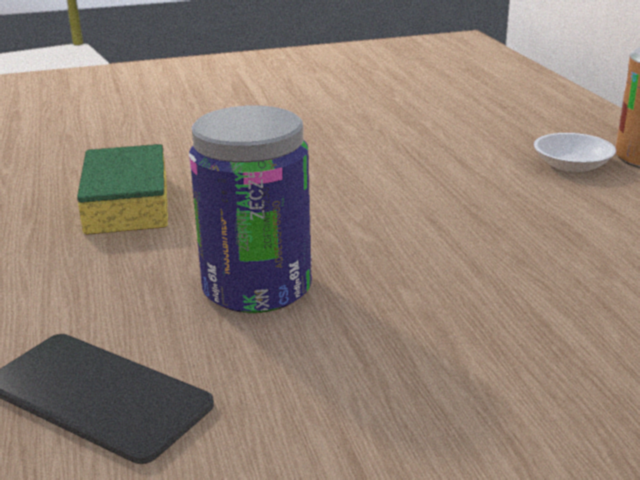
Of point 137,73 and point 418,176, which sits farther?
point 137,73

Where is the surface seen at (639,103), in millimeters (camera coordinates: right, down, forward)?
(310, -133, 829)

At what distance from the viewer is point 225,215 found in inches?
23.18

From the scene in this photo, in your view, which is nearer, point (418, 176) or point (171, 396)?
point (171, 396)

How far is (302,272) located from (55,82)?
0.667 meters

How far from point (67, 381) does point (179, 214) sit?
0.861 feet

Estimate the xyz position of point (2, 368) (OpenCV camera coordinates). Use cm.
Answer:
(-20.8, 8.4, 56.0)

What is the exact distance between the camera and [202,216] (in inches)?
23.77

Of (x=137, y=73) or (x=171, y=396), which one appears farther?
(x=137, y=73)

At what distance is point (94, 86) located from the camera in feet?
3.711

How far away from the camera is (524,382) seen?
55.0cm

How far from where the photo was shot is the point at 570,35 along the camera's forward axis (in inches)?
47.75

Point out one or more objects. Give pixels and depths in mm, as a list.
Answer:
- sponge [123,189]: 741 mm
- jar [252,207]: 583 mm

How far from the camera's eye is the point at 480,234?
73.5 cm

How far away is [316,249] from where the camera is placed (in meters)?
0.716

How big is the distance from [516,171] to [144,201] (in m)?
0.369

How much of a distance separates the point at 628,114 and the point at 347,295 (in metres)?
0.383

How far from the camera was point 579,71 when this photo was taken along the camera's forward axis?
1.204 meters
